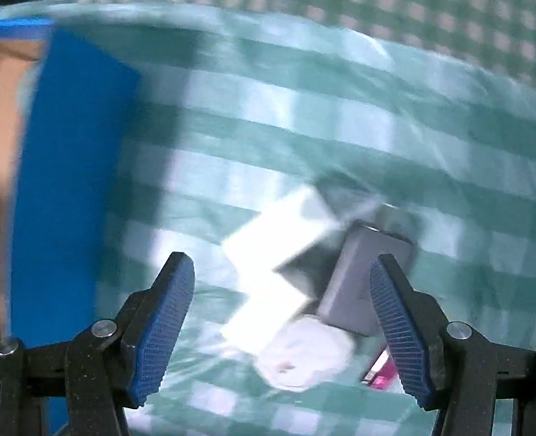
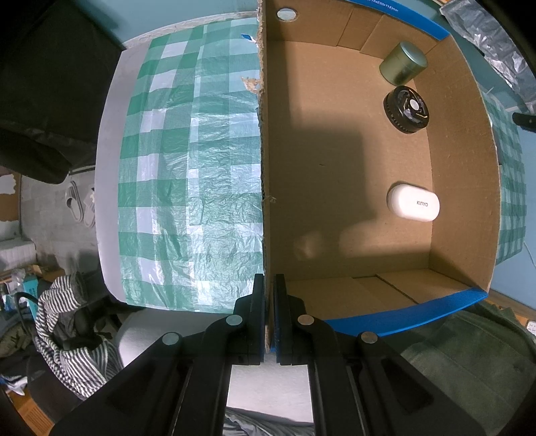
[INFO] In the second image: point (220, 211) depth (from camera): 20.2 cm
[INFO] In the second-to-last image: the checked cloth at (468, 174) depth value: 21.6 cm
